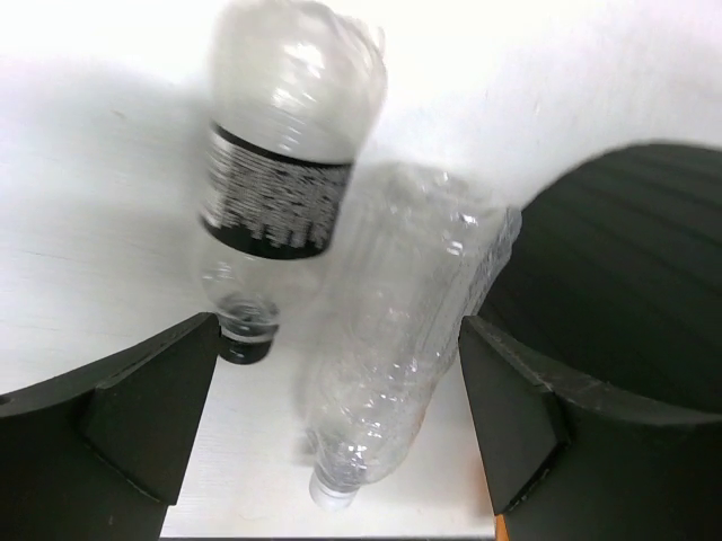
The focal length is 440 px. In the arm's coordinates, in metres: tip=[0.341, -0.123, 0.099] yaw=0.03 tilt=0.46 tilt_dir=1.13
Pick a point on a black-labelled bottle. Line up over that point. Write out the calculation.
Black-labelled bottle: pixel (288, 169)
Where the gripper would land: (305, 230)
Gap right in the image ≈ -0.011 m
Gap up in the image ≈ 0.045 m
Image right, in the arm's axes = (cos(yaw), sin(yaw)) = (cos(0.03), sin(0.03)) = (1.000, 0.030)
Image up, in the arm's axes = (-sin(yaw), cos(yaw)) = (-0.030, 1.000)
Move = gap right × image right + gap up × image up = -0.011 × (1.000, 0.030) + 0.045 × (-0.030, 1.000) = (-0.012, 0.045) m
Goal = tip + move = (0.341, -0.123) + (-0.012, 0.045) = (0.329, -0.078) m
Distance to move = √((-0.012)² + 0.045²) = 0.047 m
Already lined up (within 0.02 m)? 0.047 ≥ 0.02, so no
